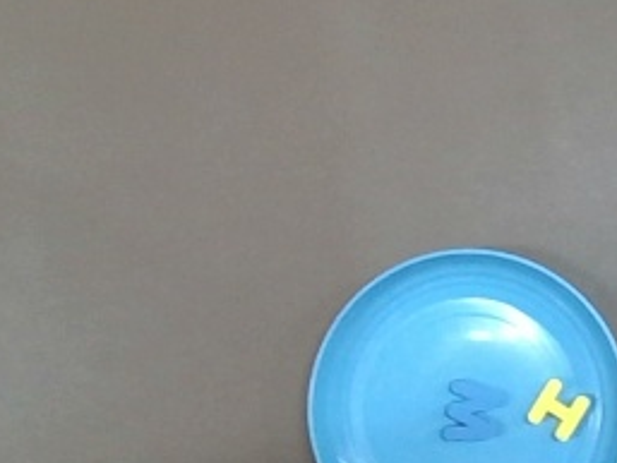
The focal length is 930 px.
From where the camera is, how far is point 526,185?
0.58 m

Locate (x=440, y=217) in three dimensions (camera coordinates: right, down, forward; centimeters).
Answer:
(8.5, -0.9, 59.2)

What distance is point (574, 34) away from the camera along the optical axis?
580mm

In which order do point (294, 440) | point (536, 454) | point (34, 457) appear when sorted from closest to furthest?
point (536, 454) → point (294, 440) → point (34, 457)

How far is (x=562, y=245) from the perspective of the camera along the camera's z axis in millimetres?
572

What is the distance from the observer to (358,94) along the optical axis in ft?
2.00

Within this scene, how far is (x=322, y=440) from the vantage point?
57.7cm

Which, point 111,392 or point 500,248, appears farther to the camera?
point 111,392

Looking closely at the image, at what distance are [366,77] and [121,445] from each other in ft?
0.94

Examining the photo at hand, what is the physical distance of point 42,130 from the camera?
0.66m

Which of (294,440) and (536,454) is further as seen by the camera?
(294,440)

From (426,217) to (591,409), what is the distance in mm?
160

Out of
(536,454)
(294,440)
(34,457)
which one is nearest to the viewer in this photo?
(536,454)

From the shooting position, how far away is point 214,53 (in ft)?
2.08

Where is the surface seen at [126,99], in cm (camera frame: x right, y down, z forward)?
(-11.6, -8.6, 64.7)

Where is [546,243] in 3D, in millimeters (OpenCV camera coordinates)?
(150, 7, 574)

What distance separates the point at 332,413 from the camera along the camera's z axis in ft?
1.91

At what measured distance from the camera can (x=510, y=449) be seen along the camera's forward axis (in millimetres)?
562

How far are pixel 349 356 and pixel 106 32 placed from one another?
26.9 centimetres

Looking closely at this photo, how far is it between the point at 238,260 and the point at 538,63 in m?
0.23

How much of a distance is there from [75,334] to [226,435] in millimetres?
121

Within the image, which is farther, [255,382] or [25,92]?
[25,92]

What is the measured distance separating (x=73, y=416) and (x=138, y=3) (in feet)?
0.90
